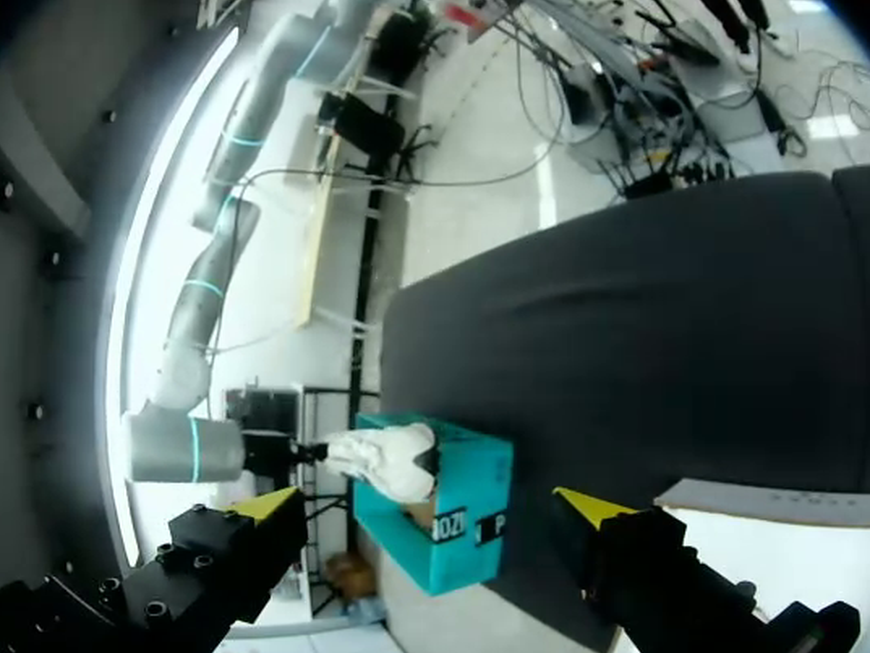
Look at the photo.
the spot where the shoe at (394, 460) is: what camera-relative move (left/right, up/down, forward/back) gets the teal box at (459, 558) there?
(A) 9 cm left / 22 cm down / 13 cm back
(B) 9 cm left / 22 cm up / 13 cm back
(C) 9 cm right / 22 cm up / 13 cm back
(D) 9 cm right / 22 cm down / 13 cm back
B
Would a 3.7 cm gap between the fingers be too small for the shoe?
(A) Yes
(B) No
A
